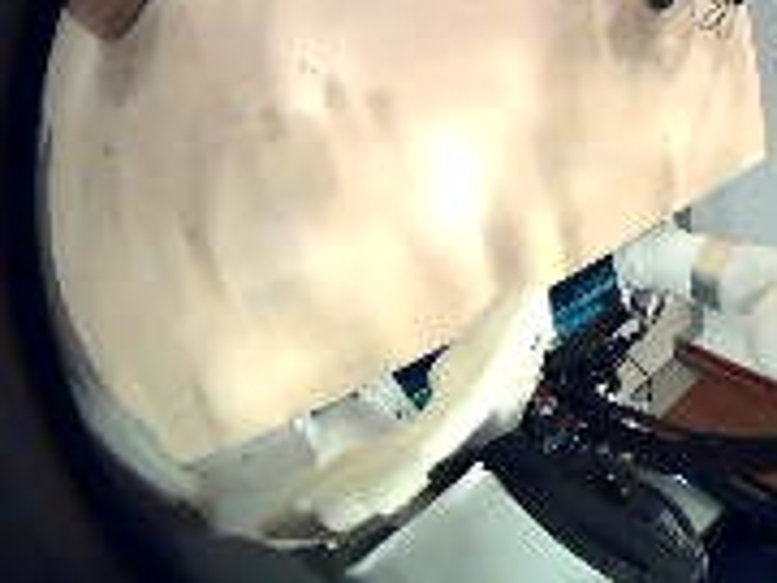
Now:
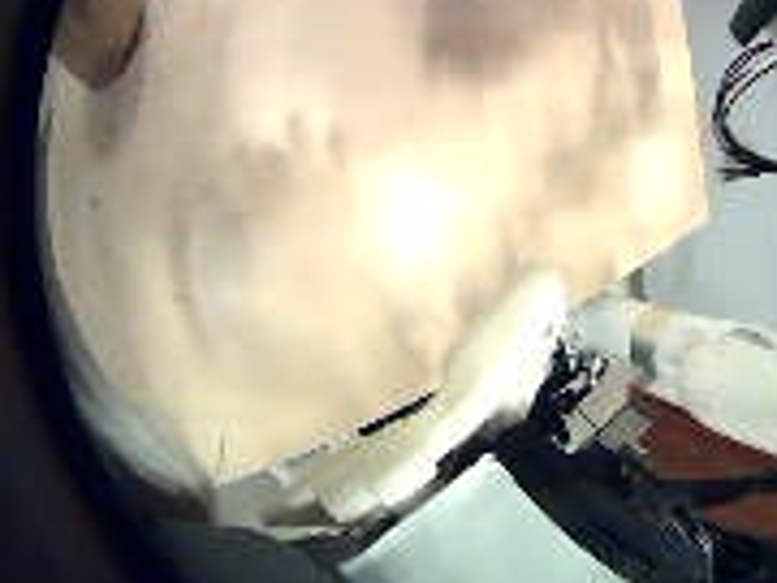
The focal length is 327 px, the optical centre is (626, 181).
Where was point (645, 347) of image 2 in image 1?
[707, 281]
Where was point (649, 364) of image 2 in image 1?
[713, 299]
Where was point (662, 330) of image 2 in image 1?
[725, 262]
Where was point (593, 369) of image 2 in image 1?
[649, 308]
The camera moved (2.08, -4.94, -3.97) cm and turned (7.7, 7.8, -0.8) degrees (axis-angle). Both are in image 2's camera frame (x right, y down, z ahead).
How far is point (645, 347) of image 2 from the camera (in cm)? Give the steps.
In image 1: (707, 281)
Lens distortion: too large to triangulate
Depth: about 40.6 cm
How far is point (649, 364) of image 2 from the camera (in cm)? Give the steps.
In image 1: (713, 299)
Lens distortion: too large to triangulate
Depth: about 39.7 cm
